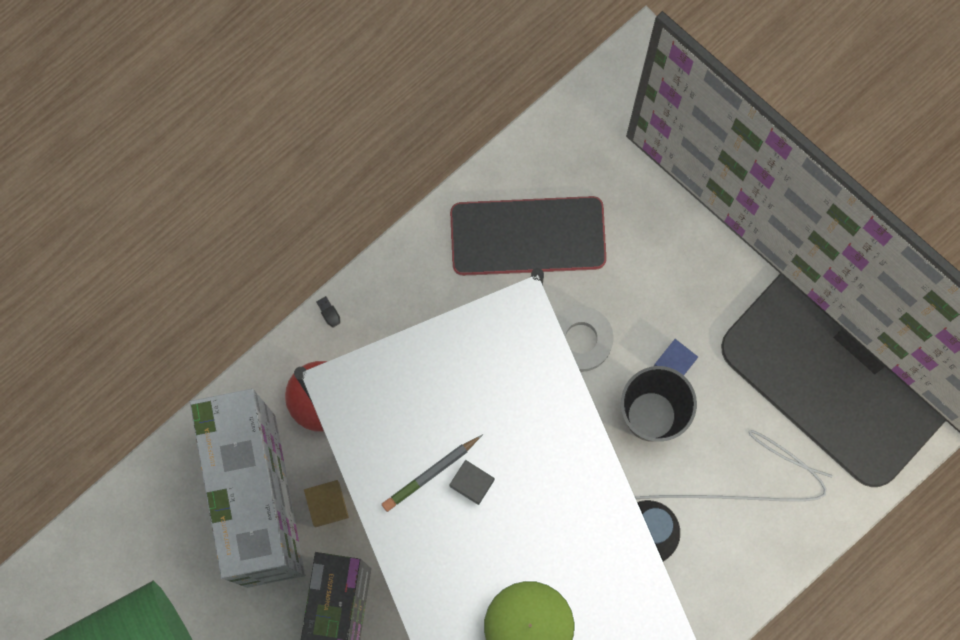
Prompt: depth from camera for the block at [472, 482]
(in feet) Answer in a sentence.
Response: The estimated depth of the block at [472, 482] from the camera is 5.1ft.

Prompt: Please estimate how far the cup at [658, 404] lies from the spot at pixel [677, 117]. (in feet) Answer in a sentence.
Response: As the crow flies, the cup at [658, 404] to the spot at pixel [677, 117] is 1.2ft.

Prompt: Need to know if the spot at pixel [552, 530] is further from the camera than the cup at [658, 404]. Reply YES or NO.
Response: NO.

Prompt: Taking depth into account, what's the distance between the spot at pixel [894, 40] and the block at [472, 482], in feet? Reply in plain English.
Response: Straight-line distance, the spot at pixel [894, 40] to the block at [472, 482]: 5.4ft.

